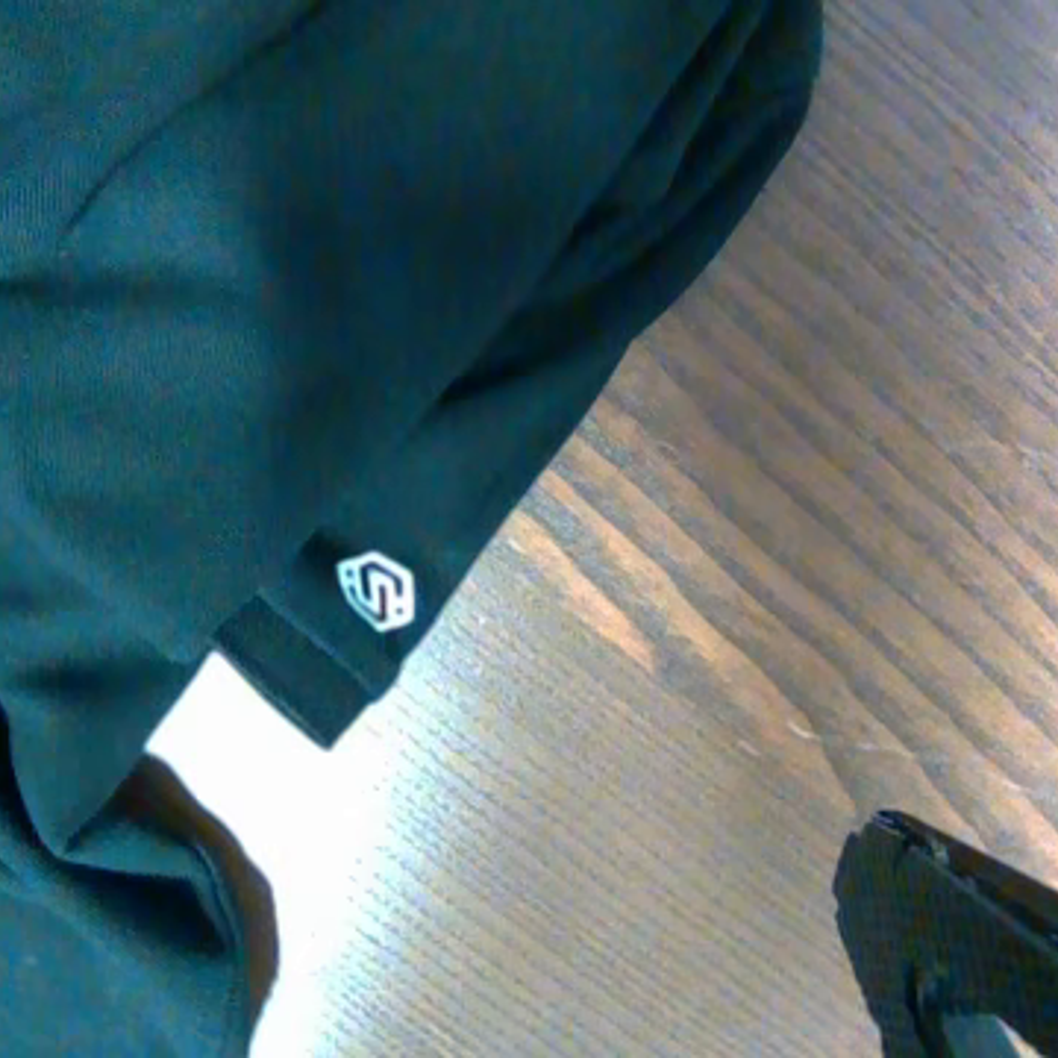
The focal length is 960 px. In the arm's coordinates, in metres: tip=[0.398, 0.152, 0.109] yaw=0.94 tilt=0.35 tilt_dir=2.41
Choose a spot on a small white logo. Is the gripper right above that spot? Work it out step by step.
Small white logo: at (374, 583)
Going straight down, the gripper lands at: (368, 634)
Offset right in the image ~ 0.002 m
Offset up in the image ~ 0.010 m
Image right, in the arm's axes = (cos(yaw), sin(yaw)) = (cos(0.94), sin(0.94)) = (0.590, 0.808)
Image up, in the arm's axes = (-sin(yaw), cos(yaw)) = (-0.808, 0.590)
Move = offset right * image right + offset up * image up = 0.002 * (0.590, 0.808) + 0.010 * (-0.808, 0.590) = (-0.007, 0.008) m
New position = tip + move = (0.398, 0.152) + (-0.007, 0.008) = (0.391, 0.160) m
Length of the move = sqrt((-0.007)**2 + 0.008**2) = 0.011 m
Lined up (within 0.02 m)? 0.011 < 0.02, so yes
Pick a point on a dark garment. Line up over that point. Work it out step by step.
Dark garment: at (10, 321)
Going straight down, the gripper lands at: (368, 634)
Offset right in the image ~ -0.068 m
Offset up in the image ~ 0.061 m
Image right, in the arm's axes = (cos(yaw), sin(yaw)) = (cos(0.94), sin(0.94)) = (0.590, 0.808)
Image up, in the arm's axes = (-sin(yaw), cos(yaw)) = (-0.808, 0.590)
Move = offset right * image right + offset up * image up = -0.068 * (0.590, 0.808) + 0.061 * (-0.808, 0.590) = (-0.089, -0.019) m
New position = tip + move = (0.398, 0.152) + (-0.089, -0.019) = (0.309, 0.133) m
Length of the move = sqrt((-0.089)**2 + (-0.019)**2) = 0.091 m
Lined up before moving (within 0.02 m)? 0.091 >= 0.02, so no
